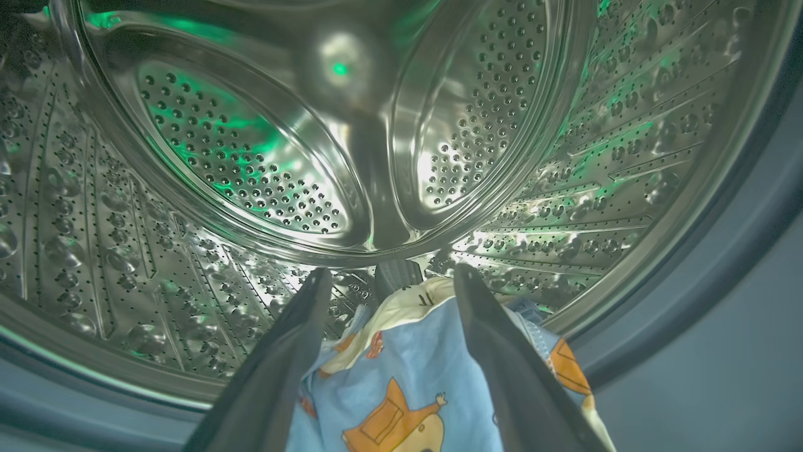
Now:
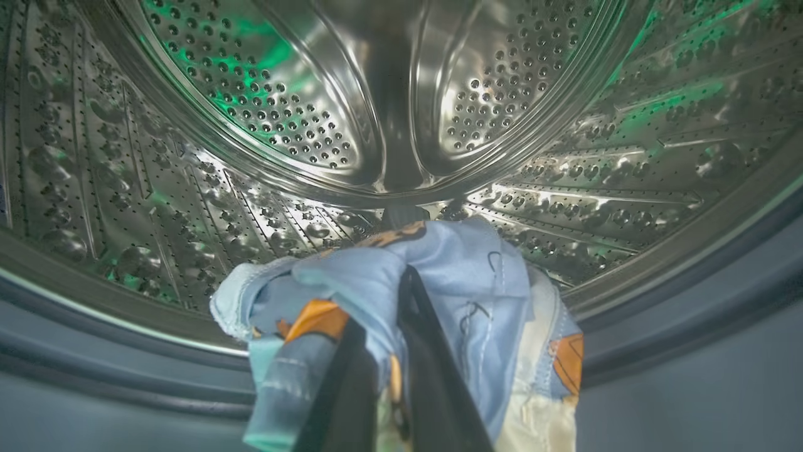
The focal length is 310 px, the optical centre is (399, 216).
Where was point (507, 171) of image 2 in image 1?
[485, 218]
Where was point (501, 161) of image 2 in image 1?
[478, 210]
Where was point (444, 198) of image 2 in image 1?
[431, 249]
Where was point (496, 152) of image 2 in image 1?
[472, 203]
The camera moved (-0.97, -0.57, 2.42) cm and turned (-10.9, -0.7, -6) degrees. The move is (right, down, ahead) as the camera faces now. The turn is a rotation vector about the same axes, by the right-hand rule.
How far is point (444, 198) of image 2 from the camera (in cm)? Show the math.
In image 1: (431, 249)
Lens distortion: small
Corrected for the turn = (431, 249) rotated by (10.9, 0.7, 6) degrees = (434, 193)
Disparity in x = 434 - 444 = -10 px
Pixels from centre = 434 - 399 = 35 px
Depth = (focal length * move right - pixels from centre * move ahead) / disparity = (310 * (-0.97) - 35 * 2.42) / (-10) = (-300.7 - 84.7) / (-10) = -385.4 / (-10) = 38.5 cm
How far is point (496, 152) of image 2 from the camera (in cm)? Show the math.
In image 1: (472, 203)
Lens distortion: small
Corrected for the turn = (472, 203) rotated by (10.9, 0.7, 6) degrees = (482, 151)
Disparity in x = 482 - 496 = -14 px
Pixels from centre = 482 - 399 = 83 px
Depth = (focal length * move right - pixels from centre * move ahead) / disparity = (310 * (-0.97) - 83 * 2.42) / (-14) = (-300.7 - 200.86) / (-14) = -501.56 / (-14) = 35.8 cm
